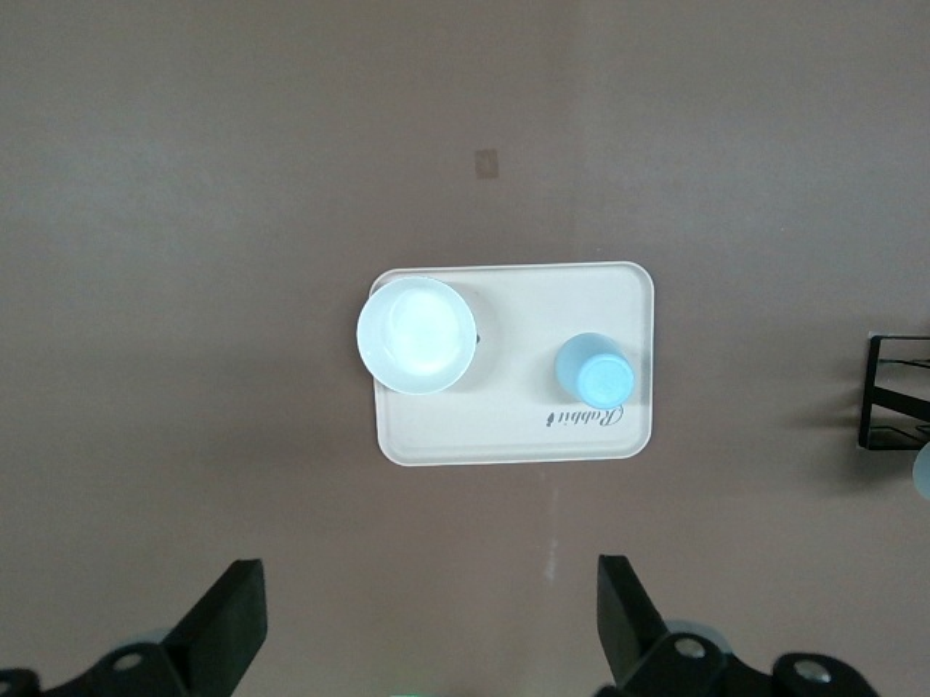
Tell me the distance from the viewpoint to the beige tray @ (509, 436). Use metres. 0.634 m.
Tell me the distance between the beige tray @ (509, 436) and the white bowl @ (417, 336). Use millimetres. 154 mm.
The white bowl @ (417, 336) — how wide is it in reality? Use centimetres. 12.1 cm.
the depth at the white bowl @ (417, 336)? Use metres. 0.597 m.
